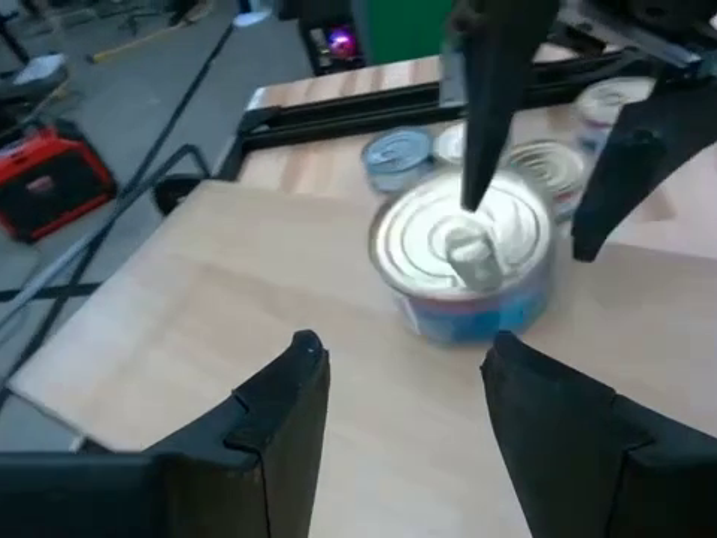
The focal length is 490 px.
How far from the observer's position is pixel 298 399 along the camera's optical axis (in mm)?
75

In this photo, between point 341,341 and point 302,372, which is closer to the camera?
point 302,372

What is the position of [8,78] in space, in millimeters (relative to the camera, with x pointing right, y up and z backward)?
(-2931, 1593, -4019)

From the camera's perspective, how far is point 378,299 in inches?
10.34

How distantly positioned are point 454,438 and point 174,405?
146 mm

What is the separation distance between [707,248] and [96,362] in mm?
473

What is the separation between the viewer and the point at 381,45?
1.841m

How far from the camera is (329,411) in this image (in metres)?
0.226

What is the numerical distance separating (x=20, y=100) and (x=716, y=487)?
183.26 inches

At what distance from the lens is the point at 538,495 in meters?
0.079

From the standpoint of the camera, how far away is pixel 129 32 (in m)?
4.370

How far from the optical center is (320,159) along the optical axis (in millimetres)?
651

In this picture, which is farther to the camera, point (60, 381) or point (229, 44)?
point (229, 44)

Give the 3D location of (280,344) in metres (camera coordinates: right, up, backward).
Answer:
(-0.042, -0.041, -0.261)

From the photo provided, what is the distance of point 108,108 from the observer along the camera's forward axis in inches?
128.58

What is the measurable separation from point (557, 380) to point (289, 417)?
0.044 m

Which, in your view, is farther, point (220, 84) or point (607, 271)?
point (220, 84)
